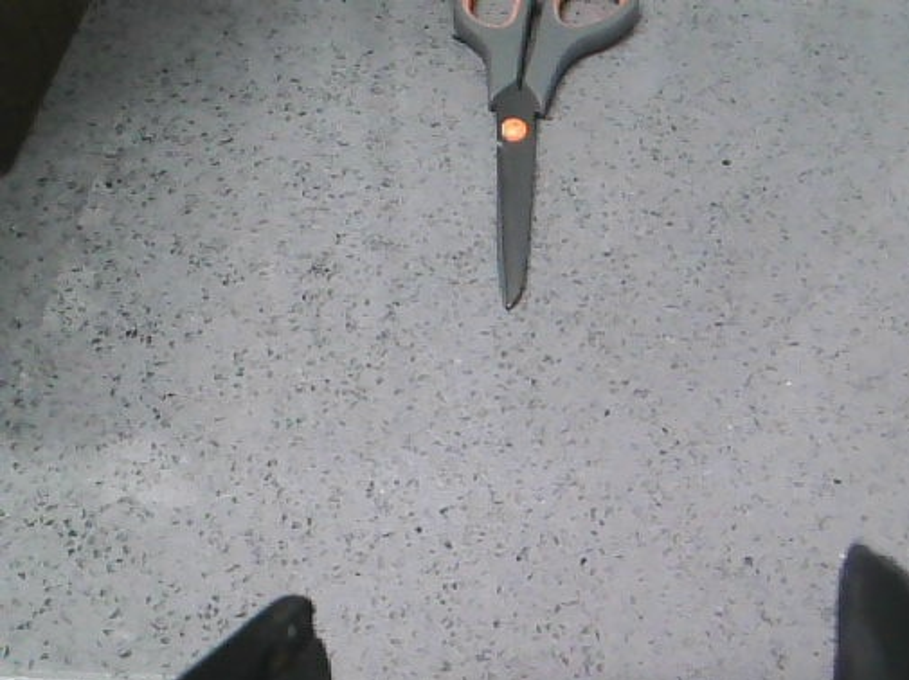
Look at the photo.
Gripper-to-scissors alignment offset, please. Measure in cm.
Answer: left by 2.3 cm; up by 8.2 cm
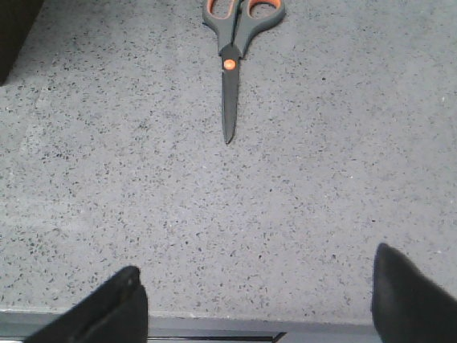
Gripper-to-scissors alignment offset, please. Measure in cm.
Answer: left by 2.3 cm; up by 7.6 cm
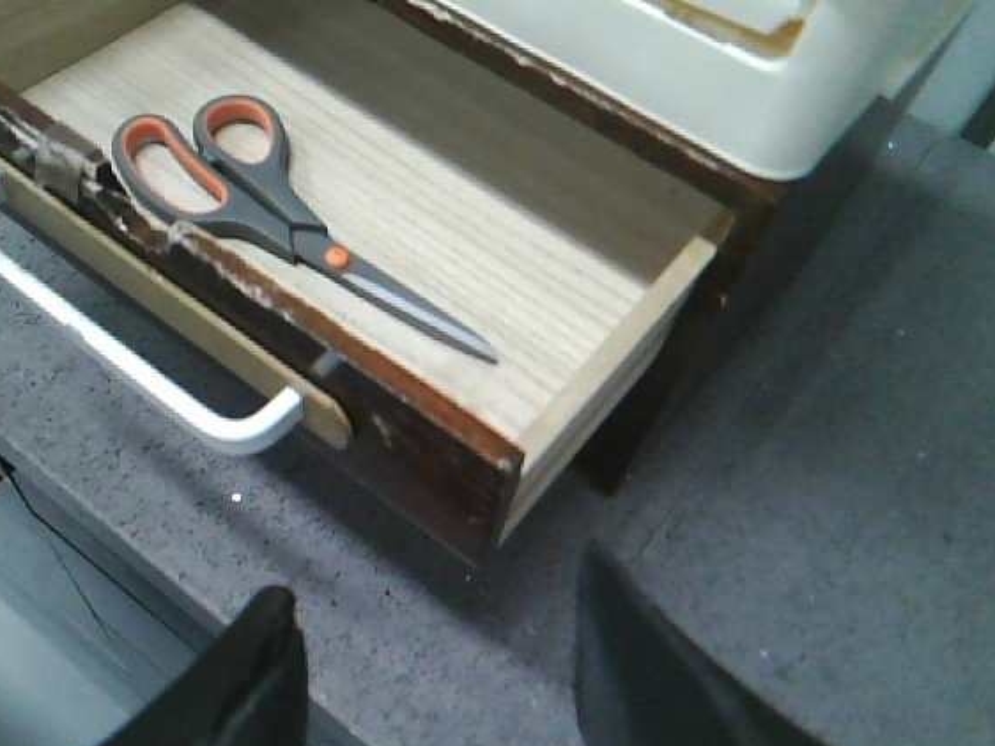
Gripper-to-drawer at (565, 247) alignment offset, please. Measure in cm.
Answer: right by 5.4 cm; up by 0.2 cm
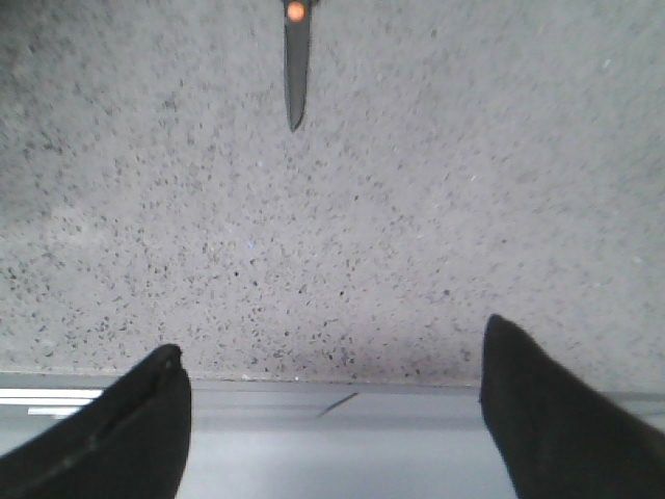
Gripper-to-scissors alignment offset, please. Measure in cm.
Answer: left by 2.5 cm; up by 6.0 cm
